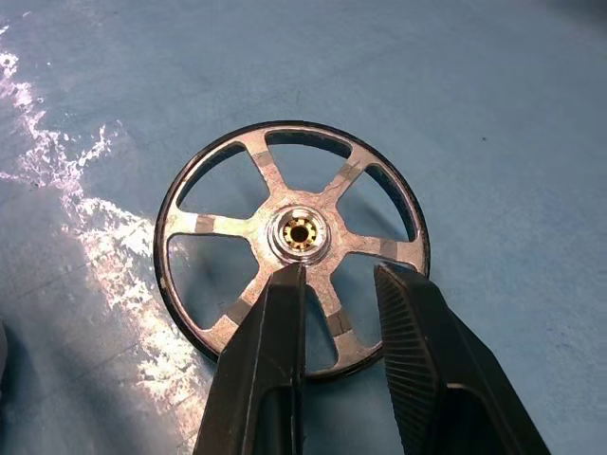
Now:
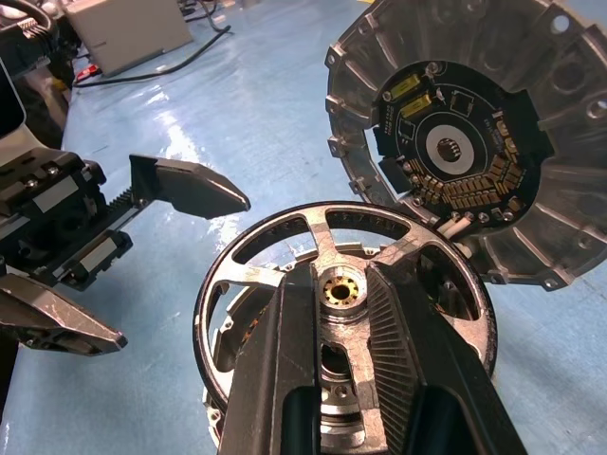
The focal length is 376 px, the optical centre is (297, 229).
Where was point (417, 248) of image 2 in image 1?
moved
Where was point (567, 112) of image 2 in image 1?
out of view
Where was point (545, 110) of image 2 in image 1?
out of view
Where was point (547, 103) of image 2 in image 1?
out of view
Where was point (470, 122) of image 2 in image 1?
out of view
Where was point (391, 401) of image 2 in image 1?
on the gripper
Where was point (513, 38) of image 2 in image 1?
out of view
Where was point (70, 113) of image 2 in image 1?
out of view
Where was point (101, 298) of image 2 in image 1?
out of view
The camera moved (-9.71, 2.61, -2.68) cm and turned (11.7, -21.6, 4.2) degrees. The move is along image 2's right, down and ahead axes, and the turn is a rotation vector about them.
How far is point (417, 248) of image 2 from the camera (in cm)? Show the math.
In image 1: it moved, so can't triangulate
Depth by eye: about 11.5 cm
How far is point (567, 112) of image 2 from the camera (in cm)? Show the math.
In image 1: out of view, so can't triangulate
Depth by eye: about 7.7 cm
